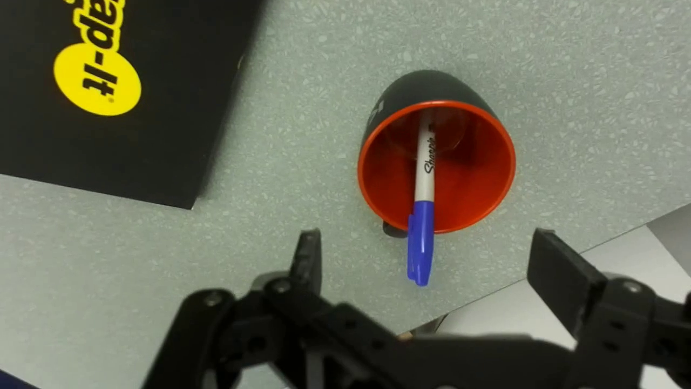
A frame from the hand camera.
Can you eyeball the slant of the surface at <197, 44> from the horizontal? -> 19 deg
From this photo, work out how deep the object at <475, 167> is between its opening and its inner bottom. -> 3 in
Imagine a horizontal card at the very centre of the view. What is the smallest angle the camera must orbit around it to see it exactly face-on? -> 35 deg
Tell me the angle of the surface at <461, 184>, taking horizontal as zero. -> 85 deg
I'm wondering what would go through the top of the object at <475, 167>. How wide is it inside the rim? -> 3 in
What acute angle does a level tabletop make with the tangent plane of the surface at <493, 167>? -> 85 deg
